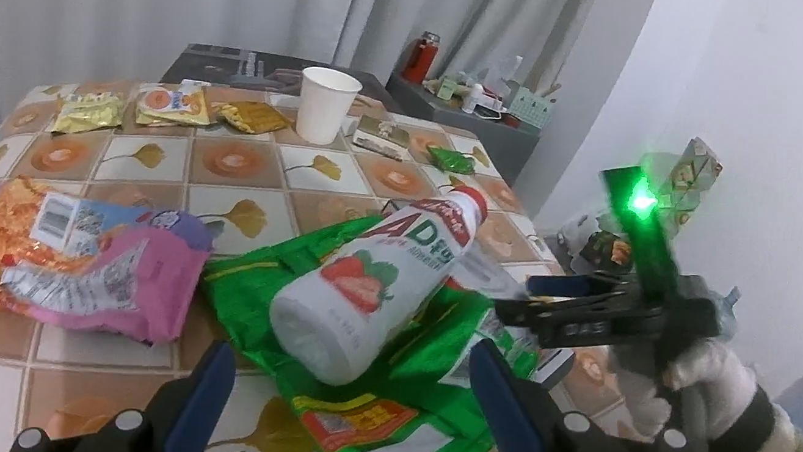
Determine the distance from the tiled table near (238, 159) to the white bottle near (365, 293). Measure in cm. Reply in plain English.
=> The straight-line distance between the tiled table and the white bottle is 25.7 centimetres.
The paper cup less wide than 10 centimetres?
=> Yes.
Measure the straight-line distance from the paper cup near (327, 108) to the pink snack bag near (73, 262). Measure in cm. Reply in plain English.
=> The distance from the paper cup to the pink snack bag is 32.2 centimetres.
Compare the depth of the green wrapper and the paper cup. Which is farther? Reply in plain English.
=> Of the green wrapper and the paper cup, the one sitting further away is the paper cup.
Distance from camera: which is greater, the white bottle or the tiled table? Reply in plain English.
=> Comparing the white bottle with the tiled table, the object at greater depth is the tiled table.
